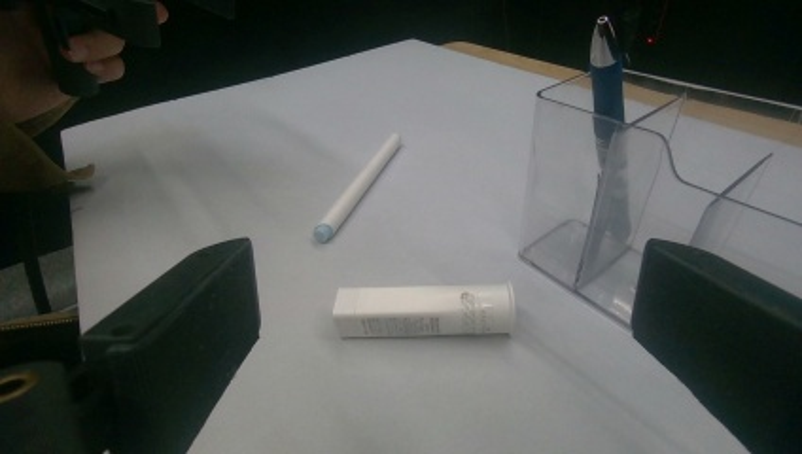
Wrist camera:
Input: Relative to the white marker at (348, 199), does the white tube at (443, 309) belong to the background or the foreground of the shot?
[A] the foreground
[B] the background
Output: A
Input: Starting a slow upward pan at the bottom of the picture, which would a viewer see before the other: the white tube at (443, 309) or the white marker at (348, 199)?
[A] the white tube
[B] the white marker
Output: A
